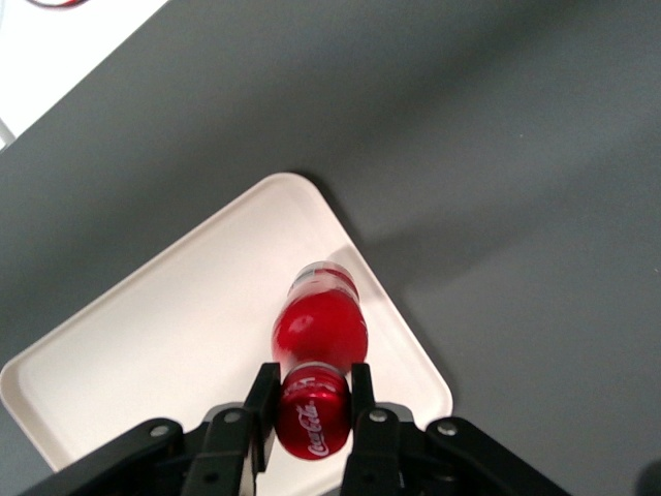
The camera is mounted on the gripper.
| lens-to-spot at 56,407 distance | 39 cm |
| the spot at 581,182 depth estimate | 32 cm |
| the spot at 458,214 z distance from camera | 33 cm |
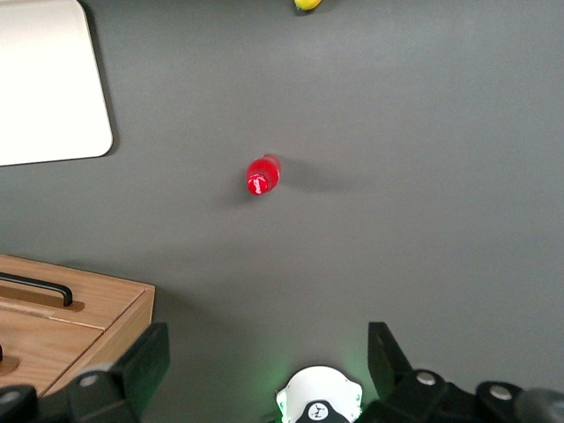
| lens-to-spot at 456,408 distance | 9 cm |
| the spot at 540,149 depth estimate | 62 cm |
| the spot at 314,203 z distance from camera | 65 cm |
